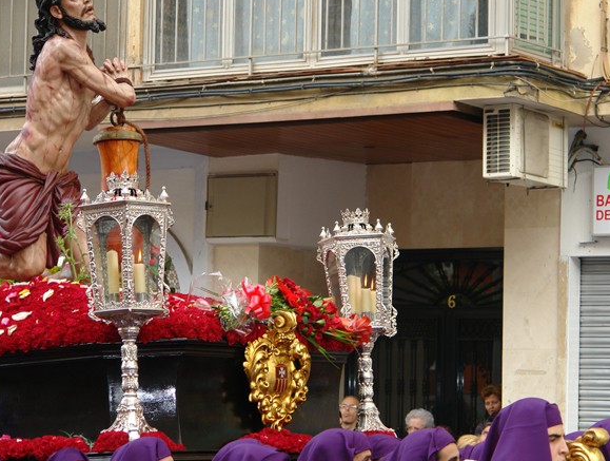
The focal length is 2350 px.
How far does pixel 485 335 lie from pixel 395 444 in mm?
10839

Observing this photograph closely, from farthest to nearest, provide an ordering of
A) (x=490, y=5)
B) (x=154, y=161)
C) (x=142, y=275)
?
(x=154, y=161), (x=490, y=5), (x=142, y=275)

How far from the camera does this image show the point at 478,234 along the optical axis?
22.4 m

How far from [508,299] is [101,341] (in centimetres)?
932

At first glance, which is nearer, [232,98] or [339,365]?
[339,365]

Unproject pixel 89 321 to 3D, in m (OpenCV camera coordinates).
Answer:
(-1.07, 0.45, 11.66)

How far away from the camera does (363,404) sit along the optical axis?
1299 centimetres

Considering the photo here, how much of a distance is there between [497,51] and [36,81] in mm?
6496

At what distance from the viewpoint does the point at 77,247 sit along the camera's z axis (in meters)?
13.1

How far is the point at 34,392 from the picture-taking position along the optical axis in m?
12.1

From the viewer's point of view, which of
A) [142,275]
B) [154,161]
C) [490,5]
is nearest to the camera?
[142,275]

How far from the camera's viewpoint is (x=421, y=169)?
22873mm

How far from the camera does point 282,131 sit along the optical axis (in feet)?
66.5

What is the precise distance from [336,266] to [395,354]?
383 inches

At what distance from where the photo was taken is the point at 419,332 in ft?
74.6

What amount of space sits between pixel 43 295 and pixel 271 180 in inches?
374

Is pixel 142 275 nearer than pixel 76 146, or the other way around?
pixel 142 275

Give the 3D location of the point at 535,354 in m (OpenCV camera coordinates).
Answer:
(1.99, 1.07, 20.26)

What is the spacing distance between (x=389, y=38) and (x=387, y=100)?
80cm

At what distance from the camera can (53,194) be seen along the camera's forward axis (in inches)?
523

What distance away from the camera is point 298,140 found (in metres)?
20.9

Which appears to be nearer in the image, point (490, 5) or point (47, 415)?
point (47, 415)

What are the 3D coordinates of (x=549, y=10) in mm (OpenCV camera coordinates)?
(2044, -1842, 19668)
